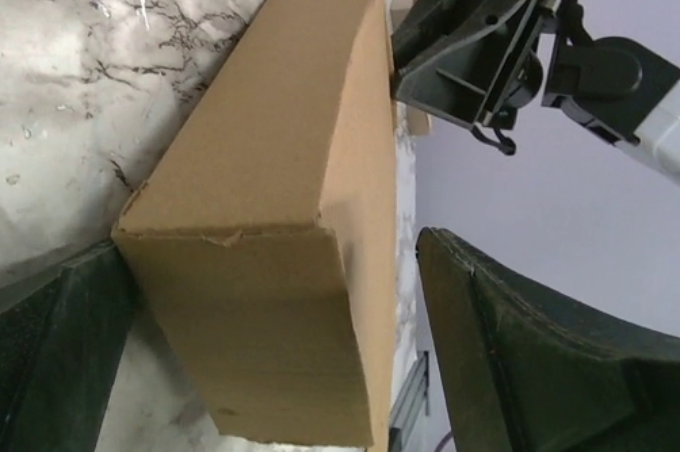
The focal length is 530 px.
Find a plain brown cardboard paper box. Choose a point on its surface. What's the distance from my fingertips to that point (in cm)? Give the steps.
Where the fingertips would meet: at (278, 239), depth ≈ 14.9 cm
Plain brown cardboard paper box: at (255, 240), depth ≈ 11.6 cm
Forward = object depth - fingertip depth = 11.6 - 14.9 = -3.3 cm
Right of the fingertips ≈ -0.3 cm
Down from the fingertips ≈ -0.4 cm
Straight-line distance = sqrt(forward^2 + right^2 + down^2) = sqrt((-3.3)^2 + (-0.3)^2 + (-0.4)^2) = 3.3 cm
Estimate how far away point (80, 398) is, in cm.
10.9
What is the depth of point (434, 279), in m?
0.136
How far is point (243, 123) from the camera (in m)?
0.155
